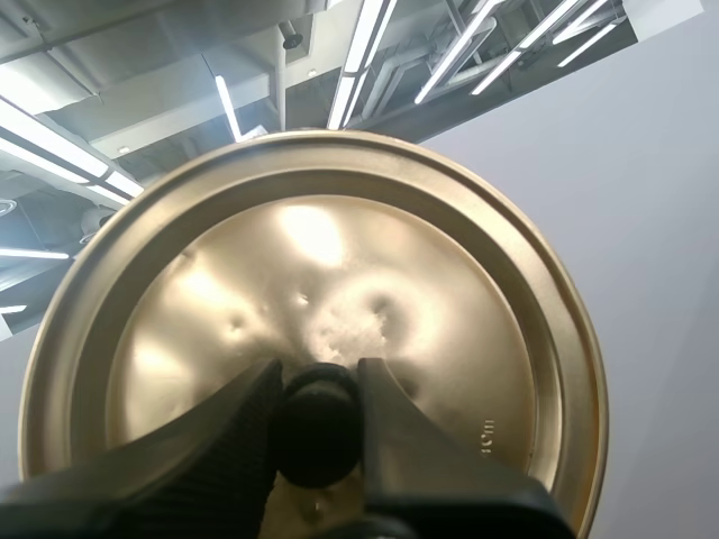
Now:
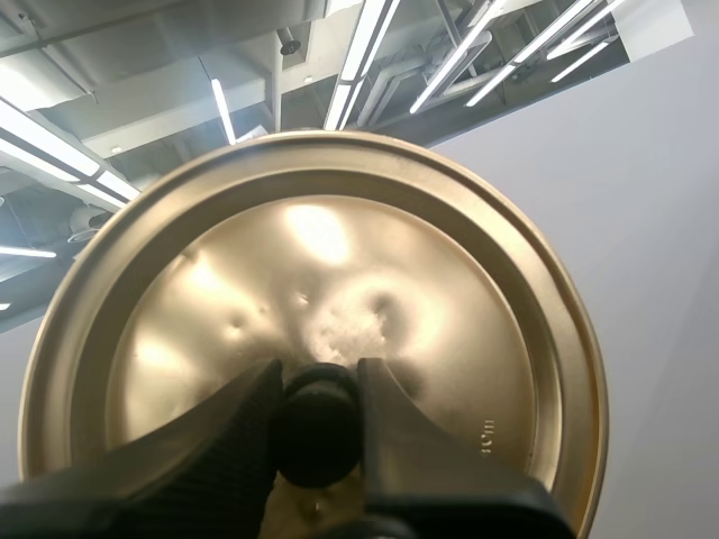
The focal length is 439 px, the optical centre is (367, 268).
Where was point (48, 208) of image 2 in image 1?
[60, 210]
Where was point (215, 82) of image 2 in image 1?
[219, 79]
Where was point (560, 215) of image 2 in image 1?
[567, 201]
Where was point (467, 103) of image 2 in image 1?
[473, 92]
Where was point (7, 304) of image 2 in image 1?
[23, 306]
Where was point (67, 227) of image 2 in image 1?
[79, 228]
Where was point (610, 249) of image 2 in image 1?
[619, 235]
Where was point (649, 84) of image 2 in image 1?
[657, 65]
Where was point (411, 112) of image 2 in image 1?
[416, 103]
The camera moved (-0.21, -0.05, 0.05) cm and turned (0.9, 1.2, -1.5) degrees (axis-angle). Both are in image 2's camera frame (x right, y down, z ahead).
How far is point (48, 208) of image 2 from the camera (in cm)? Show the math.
Same point in image 1: (60, 210)
Lens distortion: small
With the camera's turn undone = (60, 210) rotated by (-0.9, -1.2, 1.5) degrees = (48, 208)
Disparity in x = 48 - 48 = 0 px, too small to triangulate
Depth by eye ≈ 329.3 cm
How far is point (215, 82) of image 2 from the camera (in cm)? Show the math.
Same point in image 1: (219, 79)
Lens distortion: small
With the camera's turn undone = (219, 79) rotated by (-0.9, -1.2, 1.5) degrees = (215, 82)
Disparity in x = 215 - 215 = 0 px, too small to triangulate
Depth by eye ≈ 290.5 cm
